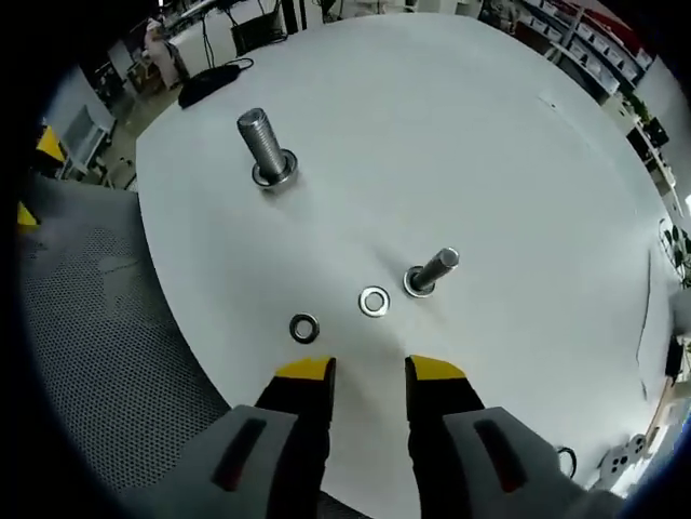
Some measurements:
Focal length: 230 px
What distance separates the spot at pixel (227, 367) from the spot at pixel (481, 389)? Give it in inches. 7.0 inches
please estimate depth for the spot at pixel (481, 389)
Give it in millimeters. 122 millimeters
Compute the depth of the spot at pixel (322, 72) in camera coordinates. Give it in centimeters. 21.8 centimeters
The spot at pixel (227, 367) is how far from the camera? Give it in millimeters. 127 millimeters
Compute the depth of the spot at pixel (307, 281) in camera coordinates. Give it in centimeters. 14.5 centimeters
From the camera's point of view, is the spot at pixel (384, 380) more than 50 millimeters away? yes
